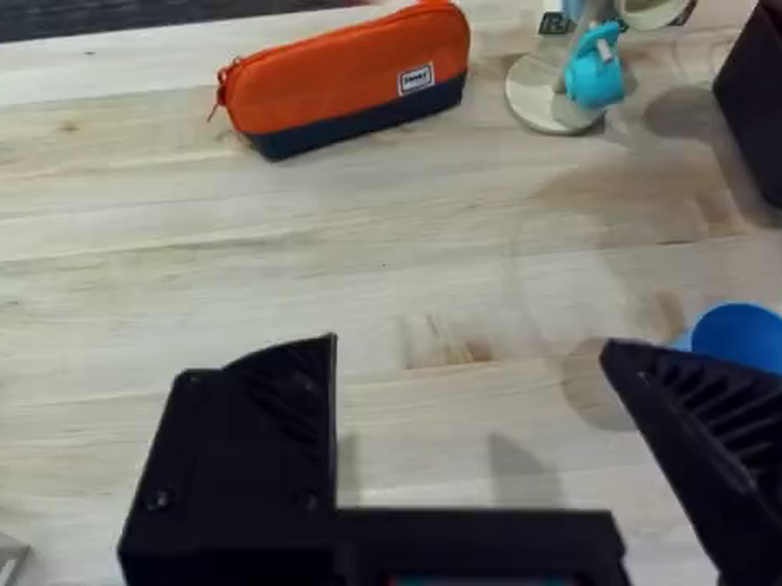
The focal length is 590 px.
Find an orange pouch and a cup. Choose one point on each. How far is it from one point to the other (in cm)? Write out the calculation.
Orange pouch: pixel (364, 78), depth ≈ 53.1 cm
Cup: pixel (740, 332), depth ≈ 41.3 cm
Gap across the image ≈ 33.9 cm
Depth gap = 53.1 − 41.3 = 11.8 cm
Total distance = √(gap across the image² + depth gap²) = √(33.9² + 11.8²) = 35.9 cm
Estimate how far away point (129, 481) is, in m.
0.471
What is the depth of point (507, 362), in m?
0.490
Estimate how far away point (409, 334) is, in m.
0.504
